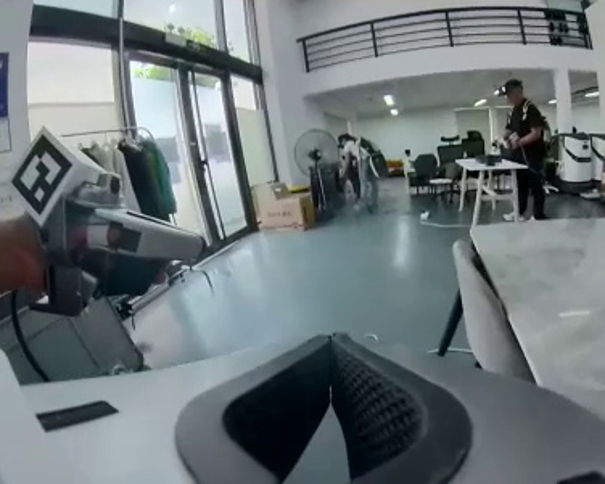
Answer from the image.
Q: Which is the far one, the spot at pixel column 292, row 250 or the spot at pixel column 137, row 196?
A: The spot at pixel column 292, row 250.
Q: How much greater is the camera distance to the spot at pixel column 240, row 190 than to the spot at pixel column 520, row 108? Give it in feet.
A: 5.5 ft.
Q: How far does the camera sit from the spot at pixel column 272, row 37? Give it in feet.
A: 11.2 ft.
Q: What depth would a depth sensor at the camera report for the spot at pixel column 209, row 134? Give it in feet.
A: 9.5 ft.
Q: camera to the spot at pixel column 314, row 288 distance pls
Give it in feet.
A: 6.4 ft.
